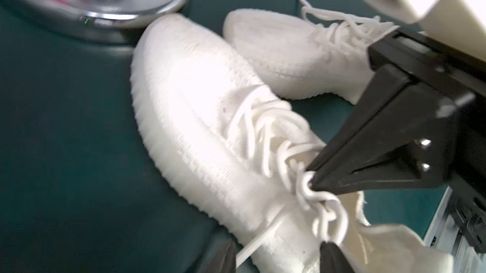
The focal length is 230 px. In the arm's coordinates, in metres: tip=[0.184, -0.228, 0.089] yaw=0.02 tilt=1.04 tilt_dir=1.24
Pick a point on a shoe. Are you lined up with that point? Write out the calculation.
Shoe: pixel (229, 143)
Where the gripper would land if it went straight down: (217, 254)
Error right in the picture ≈ -0.012 m, ignoring height (the point only appears right of the landing spot because of the viewpoint)
Error up in the picture ≈ 0.058 m
Picture right, in the arm's axes = (cos(yaw), sin(yaw)) = (cos(0.02), sin(0.02)) = (1.000, 0.020)
Picture up, in the arm's axes = (-sin(yaw), cos(yaw)) = (-0.020, 1.000)
Move = error right × picture right + error up × picture up = -0.012 × (1.000, 0.020) + 0.058 × (-0.020, 1.000) = (-0.013, 0.058) m
Goal = tip + move = (0.184, -0.228) + (-0.013, 0.058) = (0.171, -0.170) m
Length of the move = √((-0.013)² + 0.058²) = 0.059 m
Lined up (within 0.02 m)? 0.059 ≥ 0.02, so no
